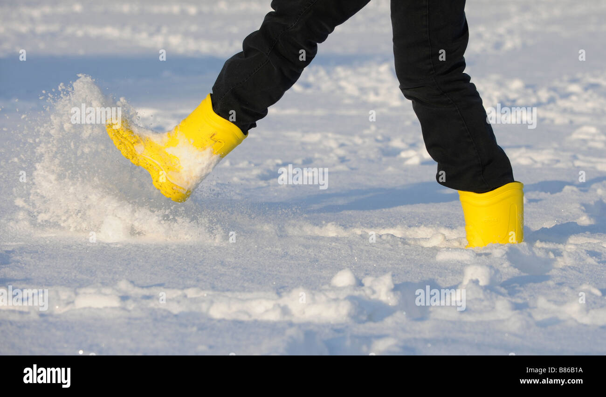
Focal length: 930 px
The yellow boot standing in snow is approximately 0.5 feet in width.
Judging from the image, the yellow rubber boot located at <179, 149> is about 1.1 feet long.
